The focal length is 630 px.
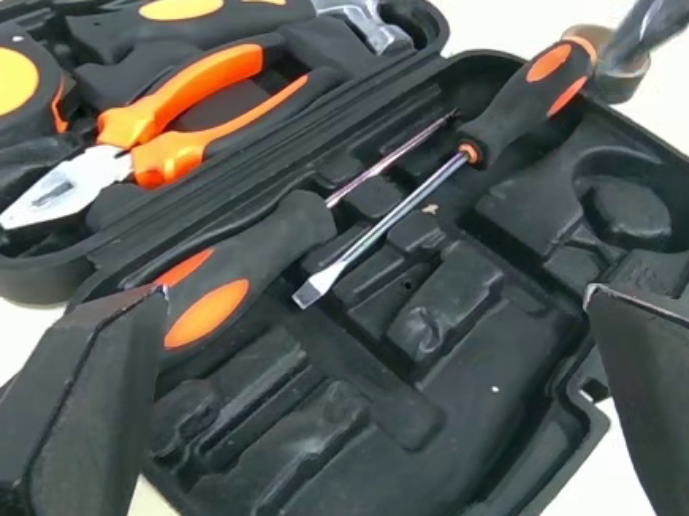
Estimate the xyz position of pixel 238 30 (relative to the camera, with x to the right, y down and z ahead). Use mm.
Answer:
(-48, -103, 285)

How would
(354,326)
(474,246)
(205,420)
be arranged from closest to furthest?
1. (205,420)
2. (354,326)
3. (474,246)

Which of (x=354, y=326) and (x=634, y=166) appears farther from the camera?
(x=634, y=166)

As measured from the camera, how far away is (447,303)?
21.1cm

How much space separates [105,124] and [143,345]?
169 millimetres

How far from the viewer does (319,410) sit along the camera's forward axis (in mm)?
182

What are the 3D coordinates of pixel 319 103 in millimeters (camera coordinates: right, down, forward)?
(-10, -63, 255)

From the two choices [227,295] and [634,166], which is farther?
[634,166]

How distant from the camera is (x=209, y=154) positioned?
23.4 cm

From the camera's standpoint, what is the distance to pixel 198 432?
176 millimetres

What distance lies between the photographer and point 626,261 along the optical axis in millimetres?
237

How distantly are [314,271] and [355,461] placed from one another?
0.217ft

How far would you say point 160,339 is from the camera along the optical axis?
0.322 ft

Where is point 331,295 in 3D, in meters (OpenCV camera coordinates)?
(-0.004, 0.013, 0.215)

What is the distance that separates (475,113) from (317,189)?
0.097 meters

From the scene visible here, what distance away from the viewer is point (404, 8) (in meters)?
0.323

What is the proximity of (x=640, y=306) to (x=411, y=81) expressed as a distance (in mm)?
204

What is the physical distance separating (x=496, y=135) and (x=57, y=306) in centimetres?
17.6

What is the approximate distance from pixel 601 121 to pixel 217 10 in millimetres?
181

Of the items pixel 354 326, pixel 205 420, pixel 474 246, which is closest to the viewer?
pixel 205 420

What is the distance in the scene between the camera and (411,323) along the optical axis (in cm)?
20.6

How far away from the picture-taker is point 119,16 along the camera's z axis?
274 millimetres
